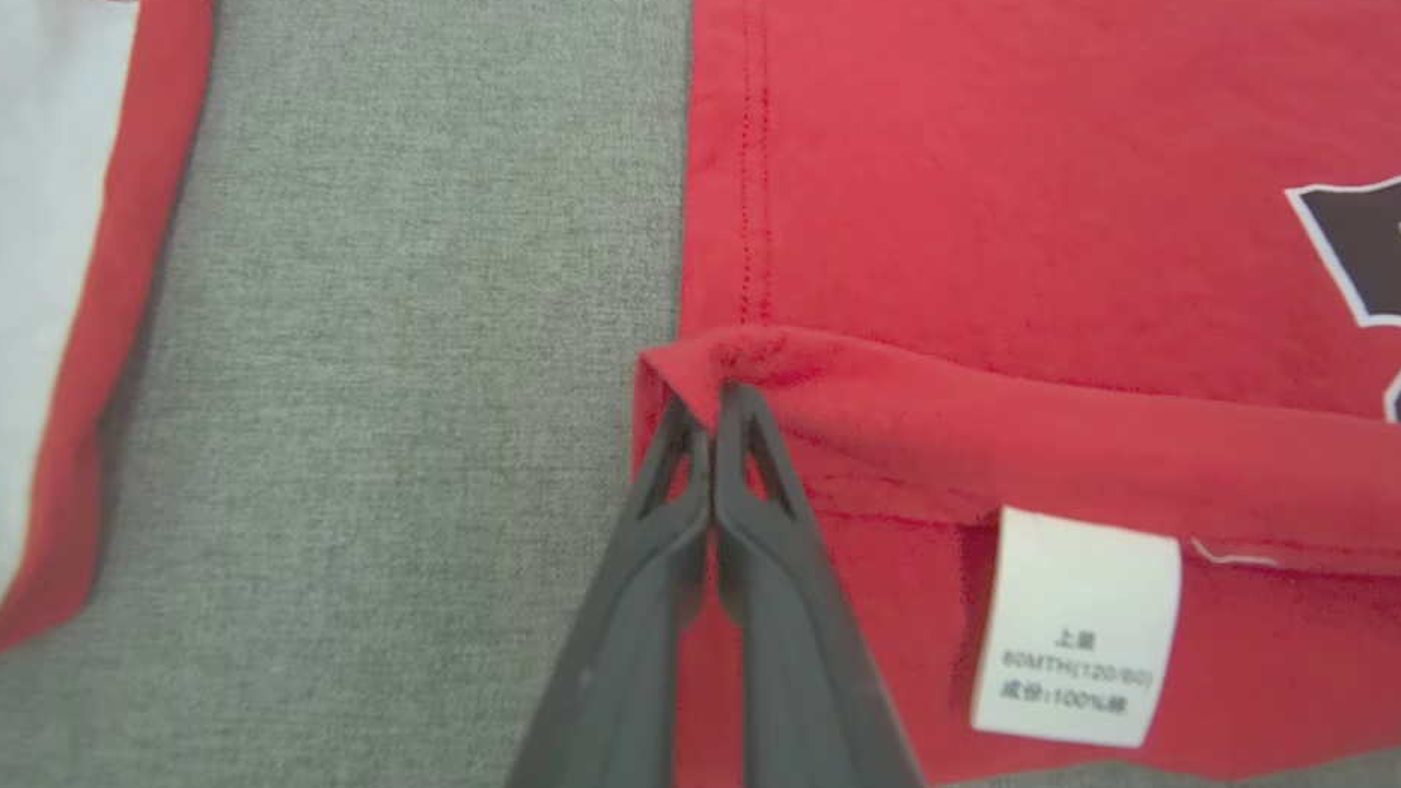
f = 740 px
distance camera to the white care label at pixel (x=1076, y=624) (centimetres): 9.9
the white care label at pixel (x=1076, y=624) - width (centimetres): 2.5
